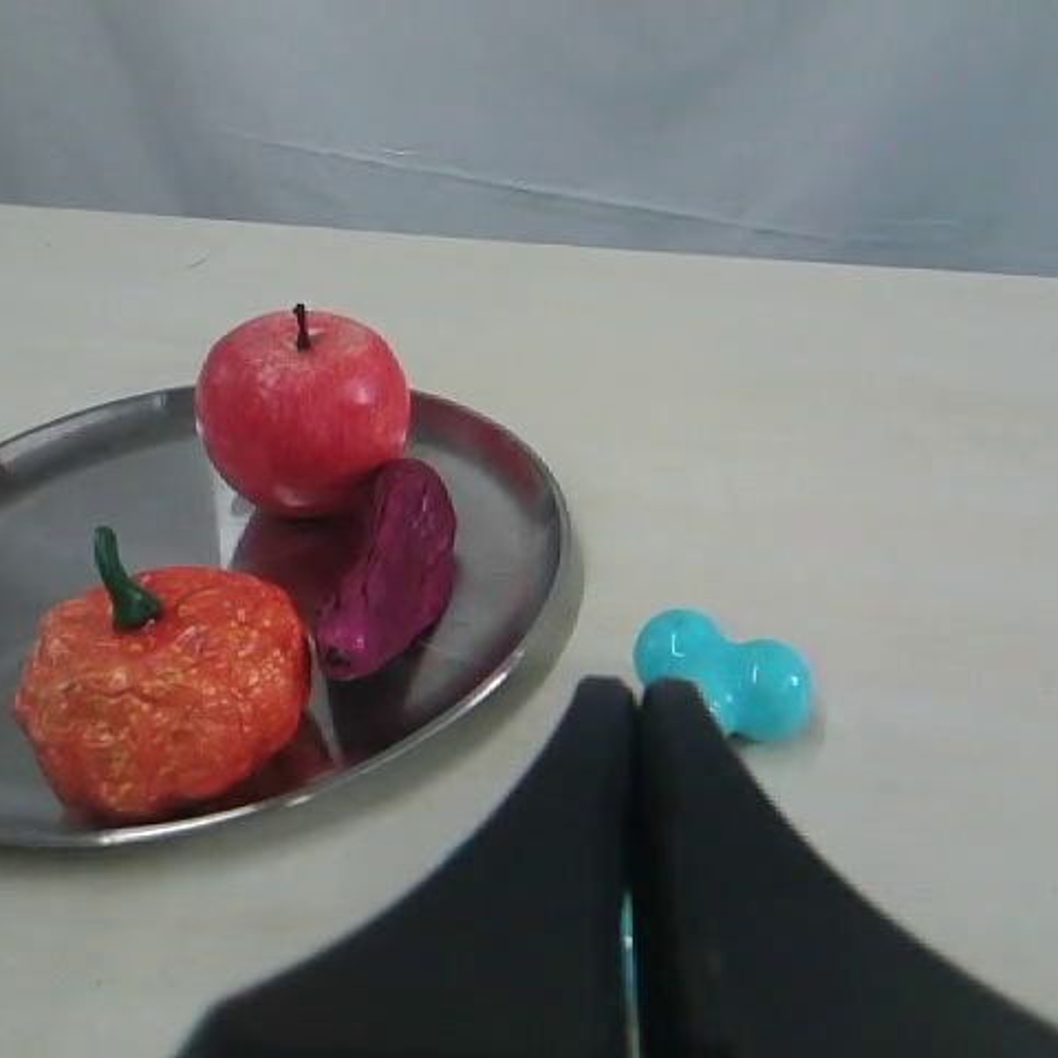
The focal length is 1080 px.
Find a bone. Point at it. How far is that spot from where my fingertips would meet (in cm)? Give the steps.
Where the fingertips would meet: pixel (626, 789), depth ~ 12.0 cm
Bone: pixel (726, 673), depth ~ 34.6 cm
Forward = object depth - fingertip depth = 34.6 - 12.0 = 22.6 cm
Right of the fingertips ~ 3.5 cm
Down from the fingertips ~ 2.7 cm
Total distance = sqrt(forward**2 + right**2 + down**2) = sqrt(22.6**2 + 3.5**2 + 2.7**2) = 23.0 cm
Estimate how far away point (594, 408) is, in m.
0.52
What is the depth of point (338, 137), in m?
0.92
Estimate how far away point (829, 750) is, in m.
0.35
